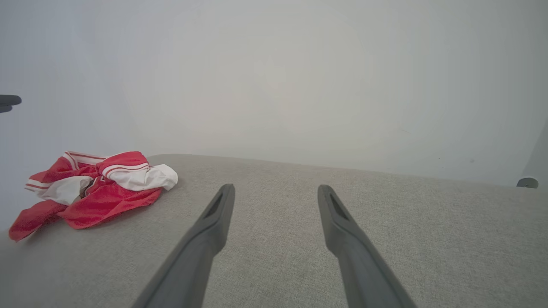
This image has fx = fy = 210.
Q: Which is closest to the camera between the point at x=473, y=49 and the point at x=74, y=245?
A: the point at x=74, y=245
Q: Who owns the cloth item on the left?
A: I can't tell from the photo who owns it.
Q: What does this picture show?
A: Two dark gripper fingers reach over a grey textured surface with a crumpled red and white piece of clothing on the left and a pale wall behind.
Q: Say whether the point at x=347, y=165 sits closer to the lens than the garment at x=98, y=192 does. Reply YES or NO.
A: NO
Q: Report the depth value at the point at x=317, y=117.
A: 543 millimeters
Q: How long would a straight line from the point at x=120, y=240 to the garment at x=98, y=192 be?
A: 114 millimeters
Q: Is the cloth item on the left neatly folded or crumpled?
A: Crumpled
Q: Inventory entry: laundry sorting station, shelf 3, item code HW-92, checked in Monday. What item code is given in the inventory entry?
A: HW-92
